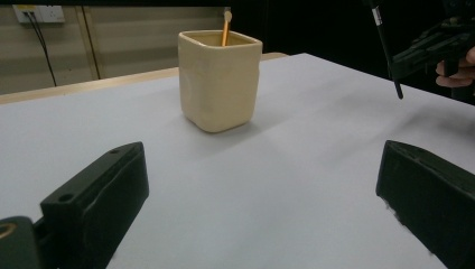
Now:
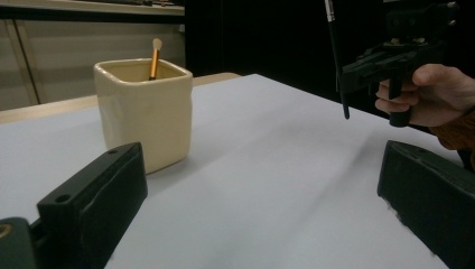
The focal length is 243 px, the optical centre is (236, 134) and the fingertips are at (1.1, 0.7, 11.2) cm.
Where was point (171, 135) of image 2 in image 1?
[240, 98]
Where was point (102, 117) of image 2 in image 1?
[181, 81]
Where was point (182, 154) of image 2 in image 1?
[247, 117]
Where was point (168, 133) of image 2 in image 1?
[238, 97]
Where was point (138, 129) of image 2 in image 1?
[215, 90]
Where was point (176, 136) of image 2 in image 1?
[244, 99]
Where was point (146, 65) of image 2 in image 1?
[217, 36]
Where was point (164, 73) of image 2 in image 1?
[232, 43]
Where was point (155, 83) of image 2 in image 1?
[232, 48]
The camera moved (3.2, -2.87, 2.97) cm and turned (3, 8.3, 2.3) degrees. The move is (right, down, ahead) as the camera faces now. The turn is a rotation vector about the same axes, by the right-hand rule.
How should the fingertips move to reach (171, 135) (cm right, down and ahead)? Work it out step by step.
Match in image 1: (240, 98)
Lens distortion: small
Without the rotation = (240, 98) rotated by (-3, -8.3, -2.3) degrees = (204, 111)
Parallax in x = 204 - 171 = 33 px
Pixels from centre = 204 - 236 = -32 px
Depth = (focal length × move right - pixels from centre × move ahead) / parallax = (243 × 3.2 - (-32) × 2.97) / 33 = (777.6 - (-95.04)) / 33 = 872.64 / 33 = 26.4 cm
Right of the camera = (x - centre x) × depth / focal length = (171 - 236) × 26.4 / 243 = -7.1 cm
Down from the camera = (y - centre y) × depth / focal length = (135 - 134) × 26.4 / 243 = 0.1 cm
Offset = (right, down, depth) - fingertips = (-7.1, 0.1, 26.4) - (1.1, 0.7, 11.2) = (-8.2, -0.6, 15.2) cm
Between the fingers? no
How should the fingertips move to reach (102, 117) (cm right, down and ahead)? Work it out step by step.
Match in image 1: (181, 81)
Lens distortion: small
Without the rotation = (181, 81) rotated by (-3, -8.3, -2.3) degrees = (141, 95)
Parallax in x = 141 - 102 = 39 px
Pixels from centre = 141 - 236 = -95 px
Depth = (focal length × move right - pixels from centre × move ahead) / parallax = (243 × 3.2 - (-95) × 2.97) / 39 = (777.6 - (-282.15)) / 39 = 1059.75 / 39 = 27.2 cm
Right of the camera = (x - centre x) × depth / focal length = (102 - 236) × 27.2 / 243 = -15.0 cm
Down from the camera = (y - centre y) × depth / focal length = (117 - 134) × 27.2 / 243 = -1.9 cm
Offset = (right, down, depth) - fingertips = (-15.0, -1.9, 27.2) - (1.1, 0.7, 11.2) = (-16.1, -2.6, 16.0) cm
Between the fingers? no
